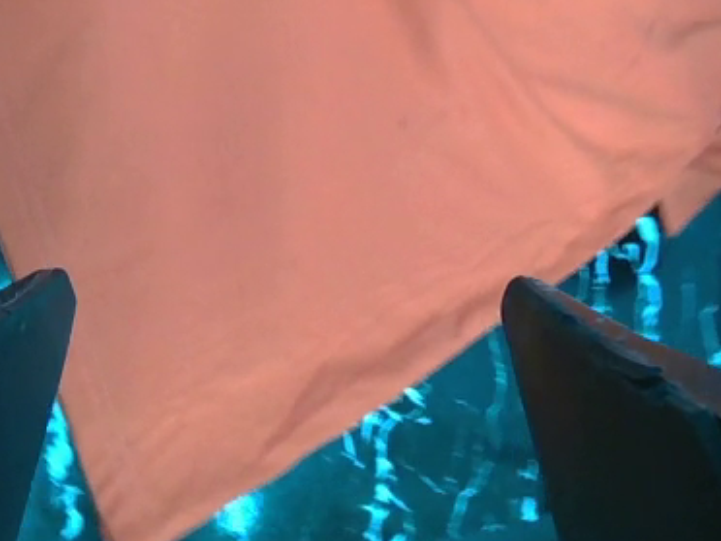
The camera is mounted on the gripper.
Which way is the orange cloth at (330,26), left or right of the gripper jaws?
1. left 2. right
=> 2
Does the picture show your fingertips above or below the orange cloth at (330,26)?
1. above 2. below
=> 2
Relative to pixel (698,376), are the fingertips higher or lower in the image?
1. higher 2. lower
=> 1
